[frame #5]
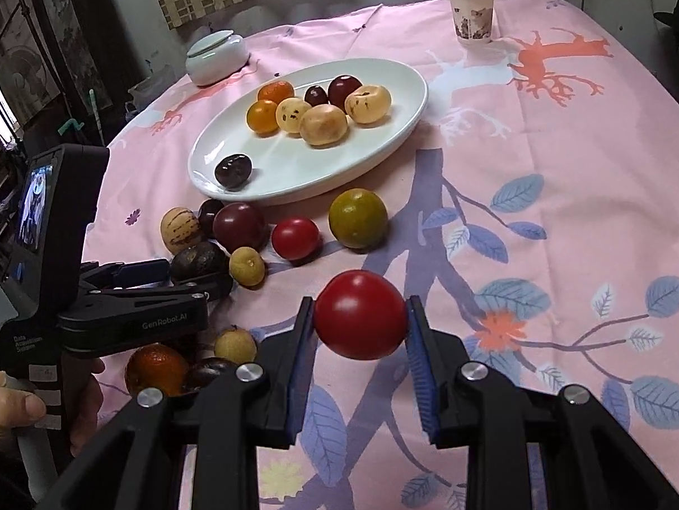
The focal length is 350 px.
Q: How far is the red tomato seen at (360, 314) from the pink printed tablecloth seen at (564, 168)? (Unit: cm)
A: Roughly 20.9 cm in a straight line.
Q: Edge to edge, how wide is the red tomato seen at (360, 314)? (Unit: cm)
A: Maybe 3.3 cm.
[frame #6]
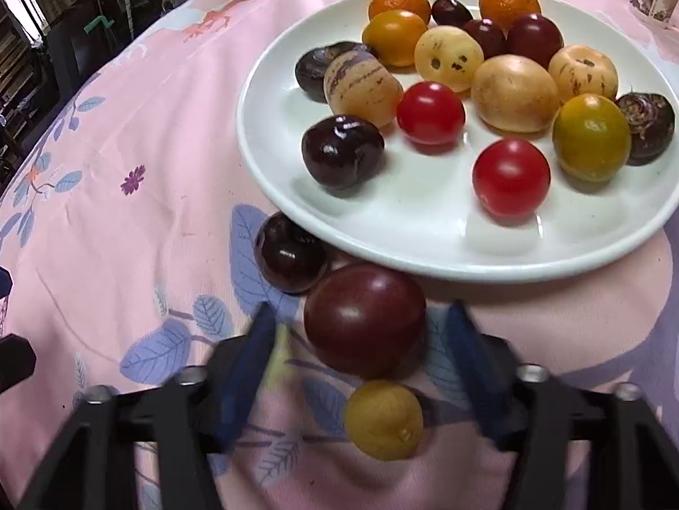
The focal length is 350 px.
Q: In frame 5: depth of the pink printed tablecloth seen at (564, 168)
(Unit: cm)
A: 23.1 cm or so.
